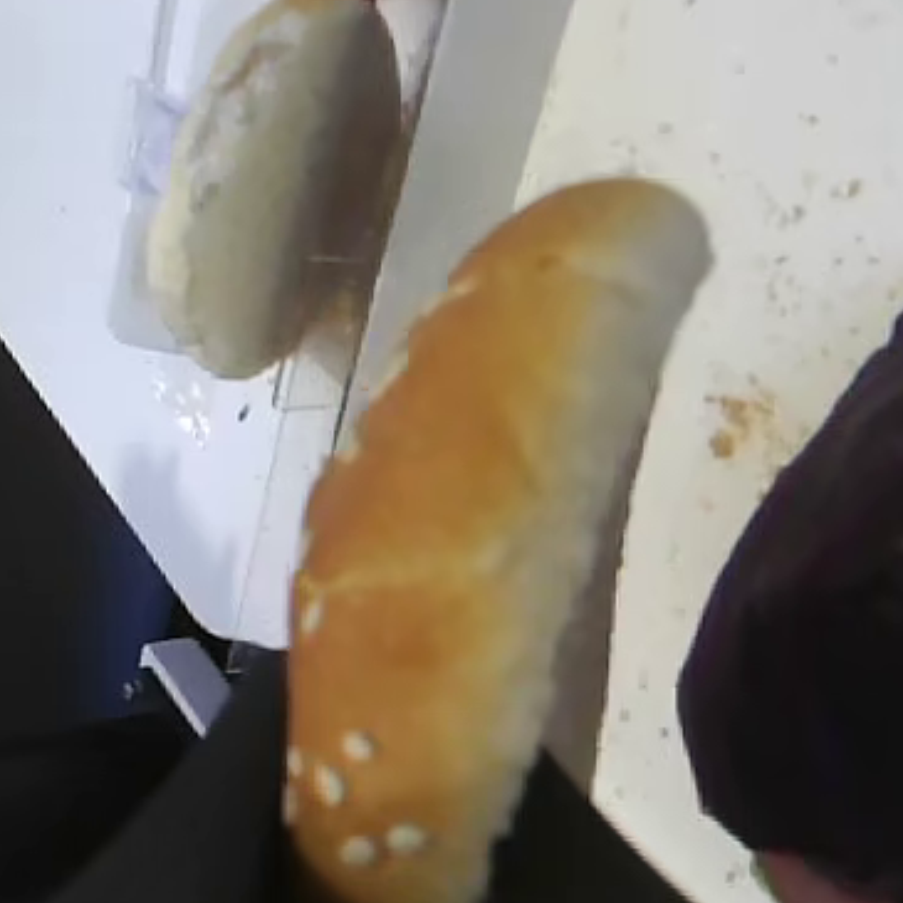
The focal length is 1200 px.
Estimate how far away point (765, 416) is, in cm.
20.7
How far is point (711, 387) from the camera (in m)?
0.22
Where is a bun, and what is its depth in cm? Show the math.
Pixel: (288, 134)
Edge pixels: (188, 352), (364, 0)
Apparent span = sqrt((364 - 188)^2 + (352 - 0)^2) = 394 px
True span ≈ 8.2 cm
Depth = focal length * true span / apparent span = 1200 * 8.2 / 394 = 25.0 cm
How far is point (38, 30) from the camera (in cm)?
51.7
